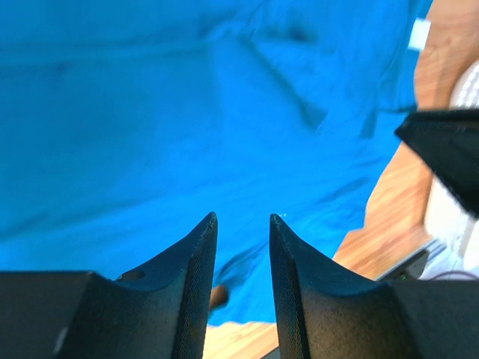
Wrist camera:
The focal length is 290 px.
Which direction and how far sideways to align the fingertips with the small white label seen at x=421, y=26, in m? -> Right: 0.174 metres
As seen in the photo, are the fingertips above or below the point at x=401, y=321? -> Above
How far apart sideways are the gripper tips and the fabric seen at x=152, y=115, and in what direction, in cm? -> Left: 5.8 centimetres
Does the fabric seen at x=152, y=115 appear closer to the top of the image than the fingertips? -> Yes
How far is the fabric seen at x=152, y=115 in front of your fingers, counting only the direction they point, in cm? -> About 7.1 centimetres
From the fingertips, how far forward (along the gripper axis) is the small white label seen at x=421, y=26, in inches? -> About 8.7 inches
